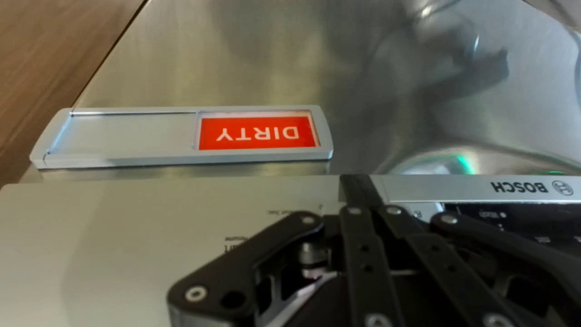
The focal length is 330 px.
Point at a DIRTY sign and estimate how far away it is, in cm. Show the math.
Location: (123, 136)
Edges: (38, 139), (329, 130)
Span in the image = √((329 - 38)² + (139 - 130)²) = 291 px
Real span ≈ 17.8 cm
Distance from the camera = focal length × real span / span in the image = 330 × 17.8 / 291 = 20.2 cm
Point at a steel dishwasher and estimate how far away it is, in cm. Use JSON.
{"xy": [272, 55], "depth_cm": 32.5}
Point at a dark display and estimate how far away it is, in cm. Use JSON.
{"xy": [527, 222], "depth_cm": 18.2}
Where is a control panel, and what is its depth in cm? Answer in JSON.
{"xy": [113, 227], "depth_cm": 16.4}
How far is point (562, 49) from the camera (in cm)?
41.8
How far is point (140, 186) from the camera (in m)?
0.18
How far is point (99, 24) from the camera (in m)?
0.36
